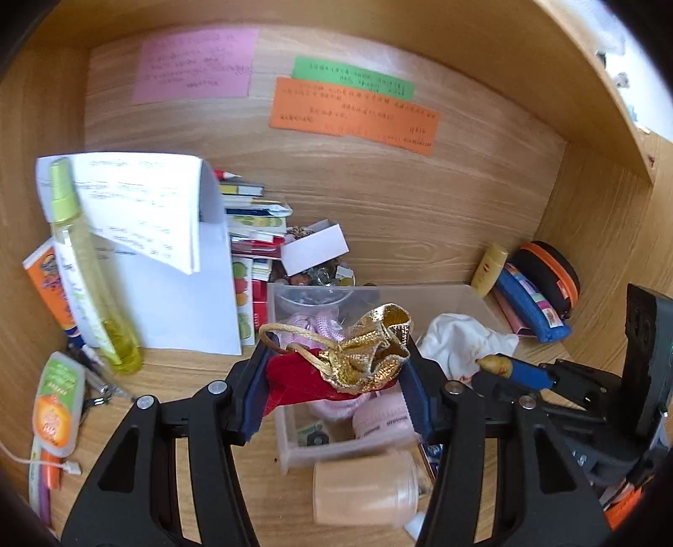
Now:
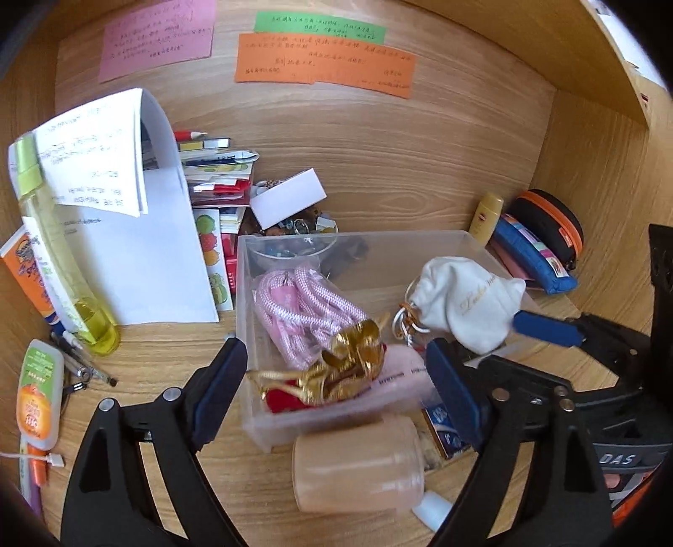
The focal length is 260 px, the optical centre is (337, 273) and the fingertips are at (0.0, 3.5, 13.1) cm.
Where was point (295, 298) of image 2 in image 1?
[315, 341]
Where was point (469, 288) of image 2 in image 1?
[470, 342]
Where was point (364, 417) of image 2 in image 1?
[373, 450]
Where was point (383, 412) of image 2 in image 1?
[388, 447]
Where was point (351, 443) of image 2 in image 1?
[361, 469]
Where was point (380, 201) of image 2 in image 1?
[394, 250]
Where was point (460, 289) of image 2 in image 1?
[463, 343]
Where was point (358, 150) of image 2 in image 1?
[378, 203]
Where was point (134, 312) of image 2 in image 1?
[159, 337]
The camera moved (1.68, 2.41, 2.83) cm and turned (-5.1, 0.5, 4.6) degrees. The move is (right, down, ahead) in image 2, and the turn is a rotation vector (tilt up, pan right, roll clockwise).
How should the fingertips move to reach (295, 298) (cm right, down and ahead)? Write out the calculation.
In image 1: (315, 341)
Lens distortion: small
Corrected for the turn = (315, 341) rotated by (5.1, -0.5, -4.6) degrees = (318, 318)
Disparity in x = 318 − 295 = 23 px
Pixels from centre = 318 − 337 = -19 px
Depth = (focal length × move right − pixels from centre × move ahead) / disparity = (260 × 1.68 − (-19) × 2.83) / 23 = (436.8 − (-53.77)) / 23 = 490.57 / 23 = 21.3 cm
Right of the camera ≈ -3.5 cm
Down from the camera ≈ 2.2 cm
From the fingertips = (right, down, depth) − fingertips = (-3.5, 2.2, 21.3) − (0.0, 3.5, 13.1) = (-3.5, -1.3, 8.2) cm
Between the fingers? no
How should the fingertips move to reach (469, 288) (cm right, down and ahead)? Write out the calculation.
In image 1: (470, 342)
Lens distortion: too large to triangulate
Estimated depth ≈ 17.8 cm
Right of the camera ≈ 10.0 cm
Down from the camera ≈ 1.1 cm
From the fingertips = (right, down, depth) − fingertips = (10.0, 1.1, 17.8) − (0.0, 3.5, 13.1) = (10.0, -2.4, 4.7) cm
Between the fingers? no
